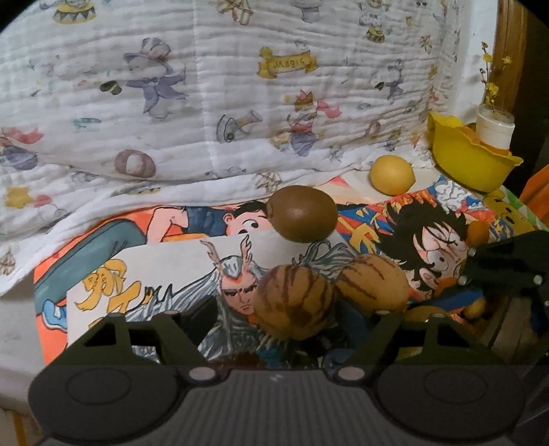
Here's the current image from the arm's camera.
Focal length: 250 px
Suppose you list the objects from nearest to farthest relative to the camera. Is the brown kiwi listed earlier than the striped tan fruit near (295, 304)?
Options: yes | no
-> no
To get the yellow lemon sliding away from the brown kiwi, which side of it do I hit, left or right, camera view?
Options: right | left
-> left
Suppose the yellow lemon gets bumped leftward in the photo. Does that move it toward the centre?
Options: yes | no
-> yes
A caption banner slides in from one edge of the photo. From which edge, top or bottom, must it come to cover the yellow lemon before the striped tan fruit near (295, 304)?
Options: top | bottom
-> top
